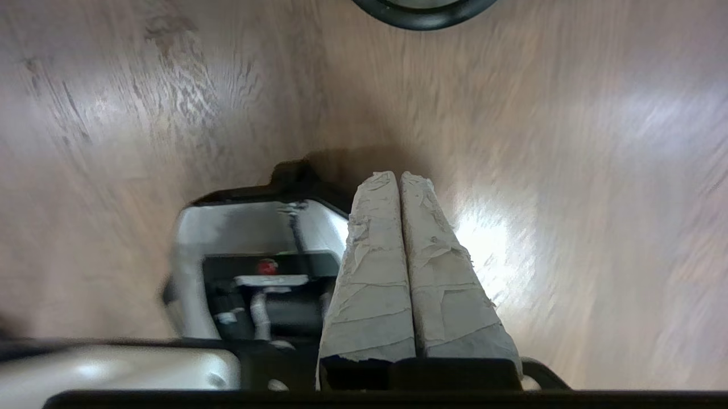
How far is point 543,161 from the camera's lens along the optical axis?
0.699 meters

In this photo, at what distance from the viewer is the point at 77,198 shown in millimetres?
1005

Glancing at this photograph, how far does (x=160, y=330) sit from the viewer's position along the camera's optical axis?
1.139 metres

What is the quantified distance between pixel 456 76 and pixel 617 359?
720mm

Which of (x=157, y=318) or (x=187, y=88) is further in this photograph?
(x=157, y=318)

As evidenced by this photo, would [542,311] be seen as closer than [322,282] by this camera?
No

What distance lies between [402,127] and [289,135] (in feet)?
0.813

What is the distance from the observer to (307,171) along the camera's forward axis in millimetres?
748

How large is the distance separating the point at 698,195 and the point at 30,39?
4.750 feet

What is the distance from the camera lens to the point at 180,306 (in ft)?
2.359

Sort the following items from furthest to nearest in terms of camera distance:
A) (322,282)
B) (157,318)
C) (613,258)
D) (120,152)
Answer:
(157,318)
(120,152)
(613,258)
(322,282)

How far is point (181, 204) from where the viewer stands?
0.941 metres

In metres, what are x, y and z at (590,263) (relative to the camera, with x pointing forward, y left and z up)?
(0.750, -0.463, -0.118)

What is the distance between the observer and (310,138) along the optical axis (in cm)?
79.0

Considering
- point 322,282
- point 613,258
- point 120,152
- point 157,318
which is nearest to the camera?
point 322,282

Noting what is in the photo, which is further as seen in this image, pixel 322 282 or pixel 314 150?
pixel 314 150

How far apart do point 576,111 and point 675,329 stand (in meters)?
0.514

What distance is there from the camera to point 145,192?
3.113 ft

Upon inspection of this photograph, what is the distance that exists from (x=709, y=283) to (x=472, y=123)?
1.841ft

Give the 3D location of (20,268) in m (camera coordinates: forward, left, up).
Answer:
(1.183, 1.121, -0.202)

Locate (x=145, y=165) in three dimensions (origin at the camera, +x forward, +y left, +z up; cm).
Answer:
(91.3, 54.9, 10.5)

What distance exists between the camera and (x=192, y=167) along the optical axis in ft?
2.917

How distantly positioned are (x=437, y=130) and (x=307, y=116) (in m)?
0.271
